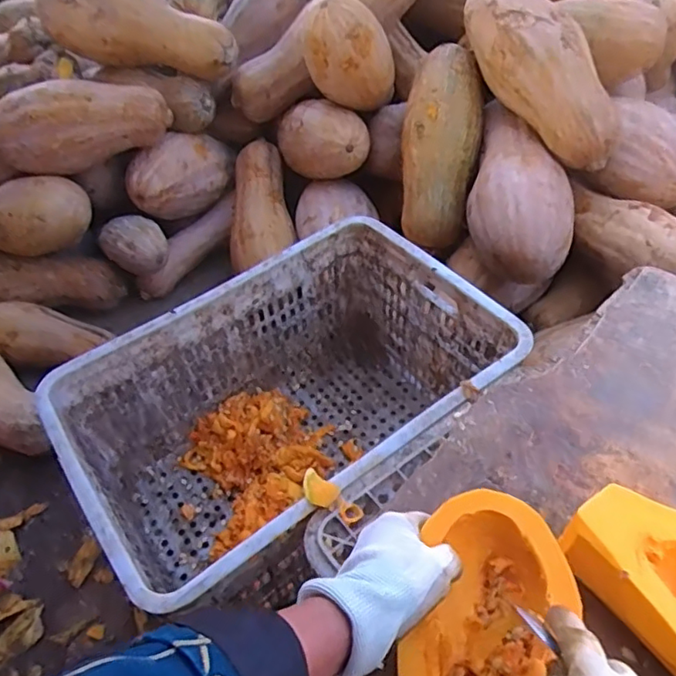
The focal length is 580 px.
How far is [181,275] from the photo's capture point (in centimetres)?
115.7

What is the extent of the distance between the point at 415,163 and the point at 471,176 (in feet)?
0.321

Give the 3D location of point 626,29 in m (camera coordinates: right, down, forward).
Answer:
(0.456, -0.488, 0.927)

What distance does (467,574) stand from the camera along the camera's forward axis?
0.450 meters

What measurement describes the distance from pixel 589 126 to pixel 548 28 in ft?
0.518

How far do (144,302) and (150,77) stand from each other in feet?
1.385

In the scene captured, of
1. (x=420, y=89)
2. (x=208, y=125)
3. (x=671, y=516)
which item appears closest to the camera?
(x=671, y=516)

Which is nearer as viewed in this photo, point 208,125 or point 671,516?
point 671,516

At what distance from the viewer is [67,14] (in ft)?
3.096

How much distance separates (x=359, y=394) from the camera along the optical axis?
38.76 inches

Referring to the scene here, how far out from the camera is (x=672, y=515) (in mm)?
466

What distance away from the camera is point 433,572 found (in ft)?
1.279

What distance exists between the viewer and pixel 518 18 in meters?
0.867

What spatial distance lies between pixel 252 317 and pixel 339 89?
42.3 centimetres

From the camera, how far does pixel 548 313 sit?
3.259 ft

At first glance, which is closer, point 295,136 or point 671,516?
point 671,516

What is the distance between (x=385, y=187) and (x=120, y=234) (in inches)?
19.23

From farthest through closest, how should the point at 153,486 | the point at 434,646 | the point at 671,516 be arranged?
the point at 153,486
the point at 671,516
the point at 434,646

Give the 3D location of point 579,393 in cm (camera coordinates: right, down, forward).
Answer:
(25.3, 5.9, 61.2)

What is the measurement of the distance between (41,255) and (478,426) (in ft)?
2.780

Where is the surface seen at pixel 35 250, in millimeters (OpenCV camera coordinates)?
(-540, -156, 1016)

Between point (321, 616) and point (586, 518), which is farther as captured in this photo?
point (586, 518)

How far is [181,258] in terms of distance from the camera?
44.94 inches
